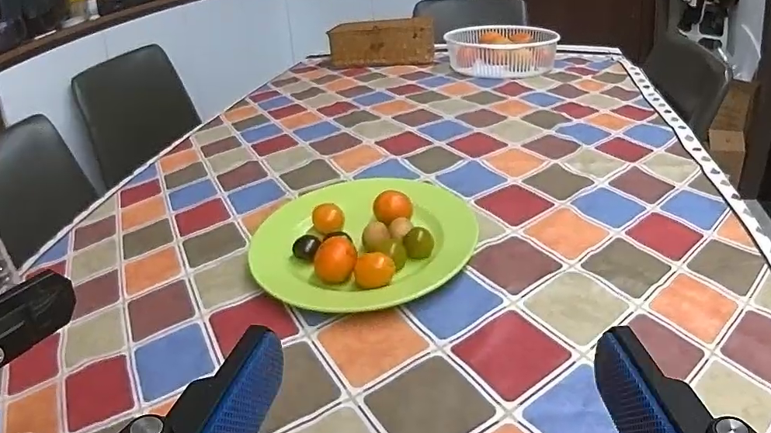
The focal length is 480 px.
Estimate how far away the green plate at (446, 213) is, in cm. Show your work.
True size: about 21.7 cm
Opposite edges: (249, 261), (478, 229)
Size in the image = sqrt((478 - 249)^2 + (261 - 229)^2) = 231 px
Distance = focal length * true size / size in the image = 480 * 21.7 / 231 = 45.1 cm
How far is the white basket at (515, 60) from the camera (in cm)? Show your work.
True size: about 23.0 cm
Opposite edges: (448, 51), (555, 51)
Size in the image = 555 - 448 = 107 px
Distance = focal length * true size / size in the image = 480 * 23.0 / 107 = 103.2 cm
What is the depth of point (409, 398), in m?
0.303
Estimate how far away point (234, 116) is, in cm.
87.4
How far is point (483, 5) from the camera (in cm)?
141.8
